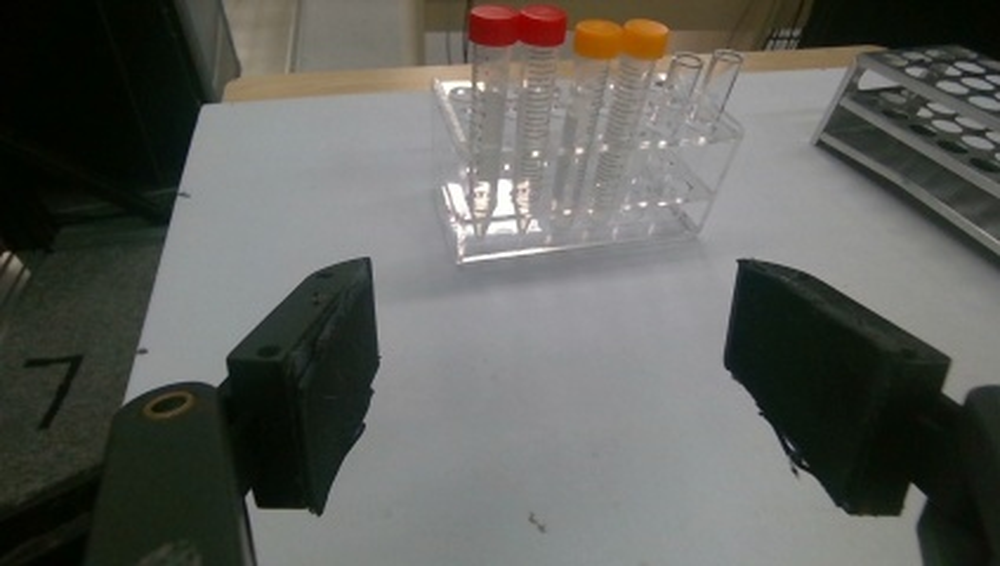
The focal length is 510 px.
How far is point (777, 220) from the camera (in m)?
0.339
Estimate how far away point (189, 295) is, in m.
0.257
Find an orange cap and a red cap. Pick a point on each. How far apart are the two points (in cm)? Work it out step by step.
Orange cap: at (597, 31), depth ≈ 22.0 cm
Red cap: at (494, 29), depth ≈ 20.7 cm
Difference in the image plane ≈ 4.5 cm
Depth difference = 22.0 - 20.7 = 1.3 cm
Distance = sqrt(difference in the image plane^2 + depth difference^2) = sqrt(4.5^2 + 1.3^2) = 4.7 cm
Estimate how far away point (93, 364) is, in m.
1.024
